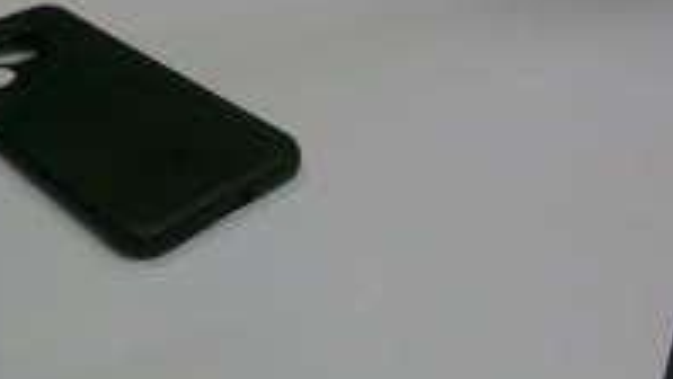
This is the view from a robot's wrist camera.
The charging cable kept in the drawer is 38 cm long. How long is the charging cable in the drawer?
38 cm
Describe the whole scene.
A black phone case lies with its back facing up at the left of the view, partly cut off by the edge of the photo. The pale surface around it is mostly empty, and a small bit of something dark shows at the lower right edge.
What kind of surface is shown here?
It is a plain, light grey or whitish surface.
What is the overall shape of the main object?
A flat rectangle with rounded corners
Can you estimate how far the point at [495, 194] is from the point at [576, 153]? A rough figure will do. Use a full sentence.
The vector from the point at [576, 153] to the point at [495, 194] has a length of 44 millimeters.
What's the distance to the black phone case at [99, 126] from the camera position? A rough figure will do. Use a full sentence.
The distance between the camera and the black phone case at [99, 126] comes out to 259 millimeters.
